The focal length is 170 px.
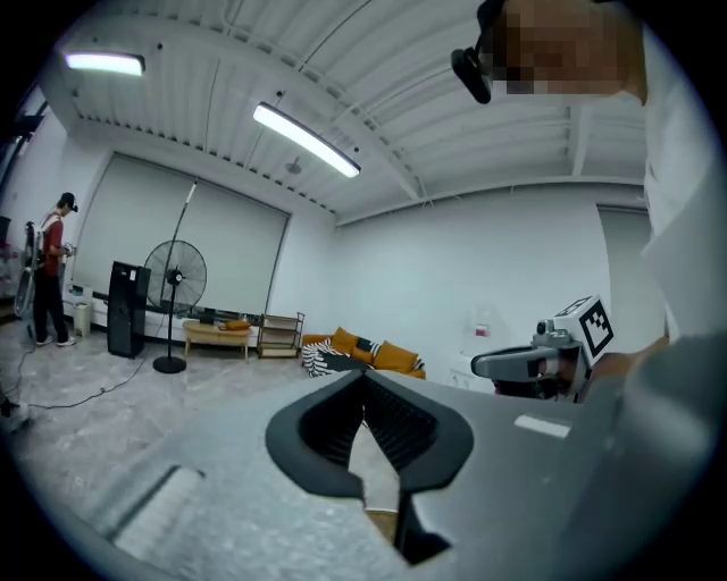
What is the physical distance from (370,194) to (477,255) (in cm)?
195.1

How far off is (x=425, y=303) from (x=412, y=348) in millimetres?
589

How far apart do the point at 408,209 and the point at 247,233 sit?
9.268 feet

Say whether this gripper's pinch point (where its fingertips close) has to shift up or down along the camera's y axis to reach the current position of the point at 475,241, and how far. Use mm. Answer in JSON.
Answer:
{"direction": "up", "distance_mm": 575}

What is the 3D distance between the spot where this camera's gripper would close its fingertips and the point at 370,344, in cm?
246.0

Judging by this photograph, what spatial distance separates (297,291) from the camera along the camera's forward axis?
3216 mm

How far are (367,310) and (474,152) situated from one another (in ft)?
8.314

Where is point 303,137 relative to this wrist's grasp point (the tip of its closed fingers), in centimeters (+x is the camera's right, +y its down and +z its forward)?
(-56.5, -147.7, 117.3)

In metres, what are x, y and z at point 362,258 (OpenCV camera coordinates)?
(0.015, -0.494, 2.987)

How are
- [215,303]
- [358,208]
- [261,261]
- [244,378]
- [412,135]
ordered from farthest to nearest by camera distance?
1. [358,208]
2. [261,261]
3. [215,303]
4. [244,378]
5. [412,135]

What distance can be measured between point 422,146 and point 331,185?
63.14 inches

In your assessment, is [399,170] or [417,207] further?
[417,207]

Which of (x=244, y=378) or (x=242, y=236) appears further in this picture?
(x=242, y=236)

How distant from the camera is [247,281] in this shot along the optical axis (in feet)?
9.017

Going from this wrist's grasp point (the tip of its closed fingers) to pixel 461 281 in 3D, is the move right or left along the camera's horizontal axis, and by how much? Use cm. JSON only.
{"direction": "right", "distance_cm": 111.9}

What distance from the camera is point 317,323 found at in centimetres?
342.6

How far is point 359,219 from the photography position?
10.925 feet

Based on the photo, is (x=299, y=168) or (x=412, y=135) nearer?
(x=412, y=135)

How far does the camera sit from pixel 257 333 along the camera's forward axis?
272.6 cm

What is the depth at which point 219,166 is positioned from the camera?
1949 millimetres

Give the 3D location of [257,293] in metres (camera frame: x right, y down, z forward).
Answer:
(-1.951, 0.138, 2.894)

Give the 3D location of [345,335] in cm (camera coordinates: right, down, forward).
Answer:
(-26.5, 81.3, 273.3)

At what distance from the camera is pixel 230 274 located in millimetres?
2525

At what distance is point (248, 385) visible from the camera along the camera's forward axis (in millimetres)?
1634

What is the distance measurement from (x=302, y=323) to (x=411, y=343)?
211.5 centimetres

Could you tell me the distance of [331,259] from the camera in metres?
3.678

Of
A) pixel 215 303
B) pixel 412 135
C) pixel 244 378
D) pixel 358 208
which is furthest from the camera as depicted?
pixel 358 208
